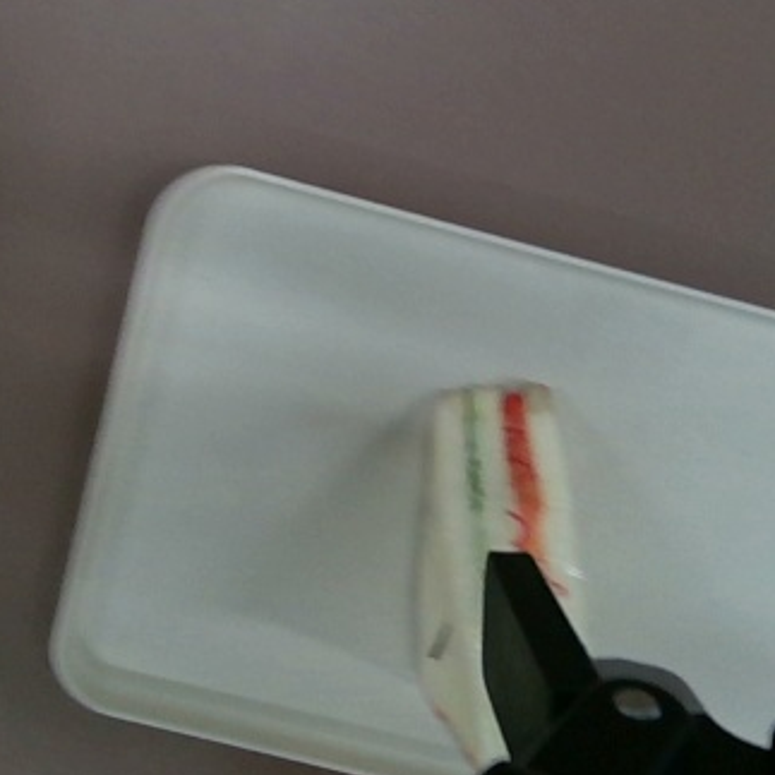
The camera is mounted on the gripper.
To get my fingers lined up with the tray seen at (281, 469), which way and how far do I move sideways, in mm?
It comes to 11 millimeters to the right.

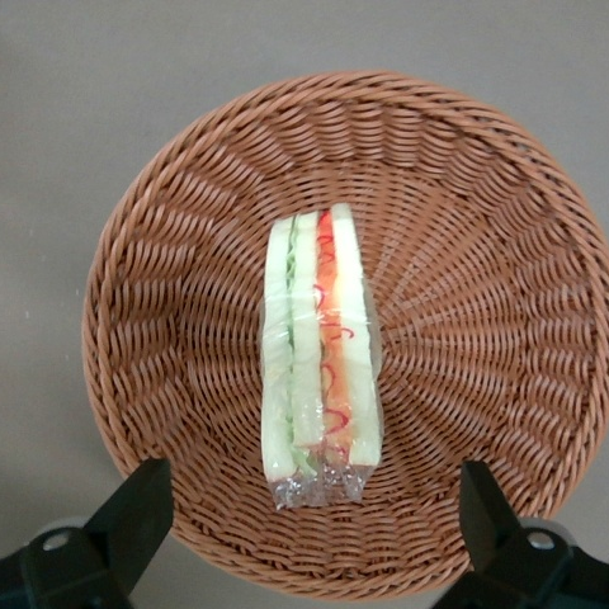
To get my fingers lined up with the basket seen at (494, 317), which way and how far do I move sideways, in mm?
It comes to 98 millimeters to the right.

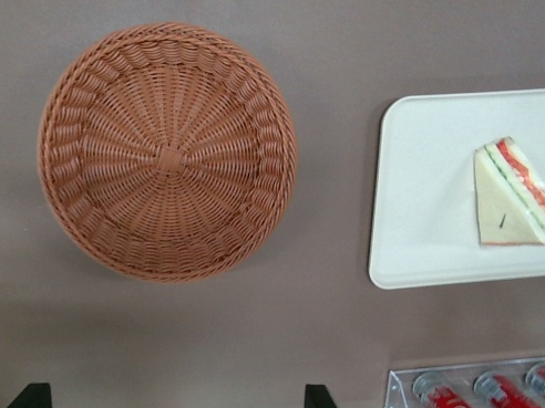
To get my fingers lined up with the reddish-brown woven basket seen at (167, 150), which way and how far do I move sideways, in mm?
It comes to 41 millimeters to the left.

